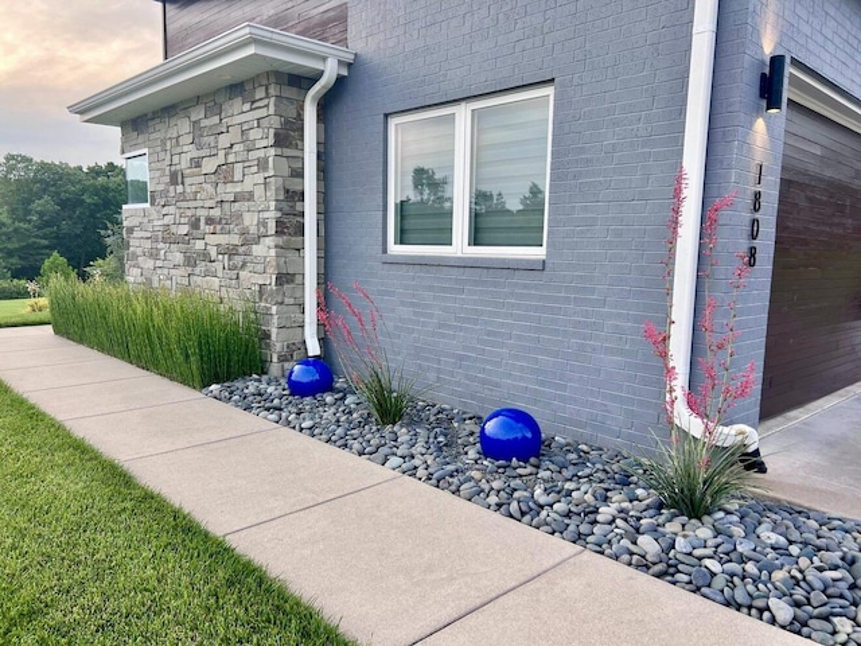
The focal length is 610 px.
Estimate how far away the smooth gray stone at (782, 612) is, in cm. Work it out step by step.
Opposite edges: (772, 597), (785, 626)
Actual span ~ 11.8 cm
Span in pixels = sqrt((785 - 772)**2 + (626 - 597)**2) = 32 px
Distance from the camera = focal length * actual span / span in pixels = 610 * 11.8 / 32 = 224.9 cm
